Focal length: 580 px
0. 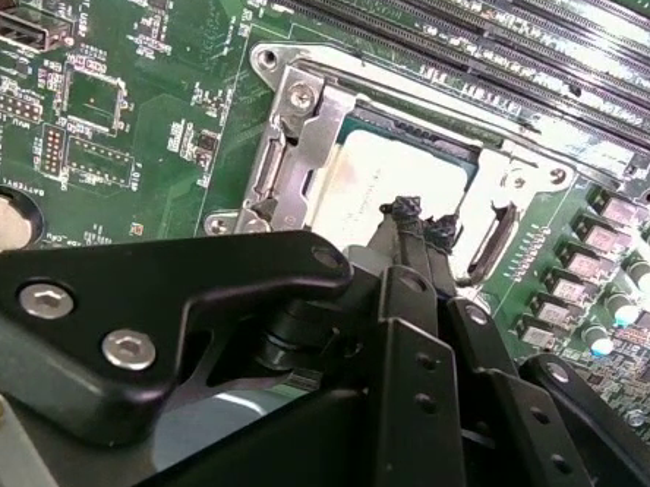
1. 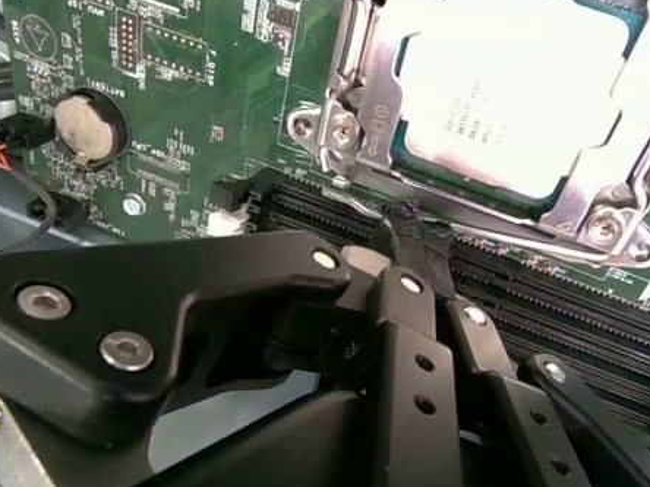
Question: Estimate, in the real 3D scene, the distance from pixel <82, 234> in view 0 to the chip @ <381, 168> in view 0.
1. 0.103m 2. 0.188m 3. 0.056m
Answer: 1. 0.103m

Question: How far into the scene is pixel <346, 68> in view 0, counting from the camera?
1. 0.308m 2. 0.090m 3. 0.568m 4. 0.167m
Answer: 4. 0.167m

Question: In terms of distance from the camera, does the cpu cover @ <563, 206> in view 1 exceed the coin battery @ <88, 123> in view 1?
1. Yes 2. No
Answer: 2. No

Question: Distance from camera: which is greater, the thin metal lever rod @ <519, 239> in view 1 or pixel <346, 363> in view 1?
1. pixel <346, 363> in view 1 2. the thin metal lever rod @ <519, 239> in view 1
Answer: 2. the thin metal lever rod @ <519, 239> in view 1

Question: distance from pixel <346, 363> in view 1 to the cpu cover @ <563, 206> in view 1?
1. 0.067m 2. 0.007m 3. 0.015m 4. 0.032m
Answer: 1. 0.067m

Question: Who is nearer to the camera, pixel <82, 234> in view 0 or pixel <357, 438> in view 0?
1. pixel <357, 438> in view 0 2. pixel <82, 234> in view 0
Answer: 1. pixel <357, 438> in view 0

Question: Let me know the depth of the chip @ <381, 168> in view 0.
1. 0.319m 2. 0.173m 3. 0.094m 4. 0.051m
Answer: 2. 0.173m

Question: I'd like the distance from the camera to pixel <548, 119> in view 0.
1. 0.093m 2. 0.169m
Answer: 2. 0.169m

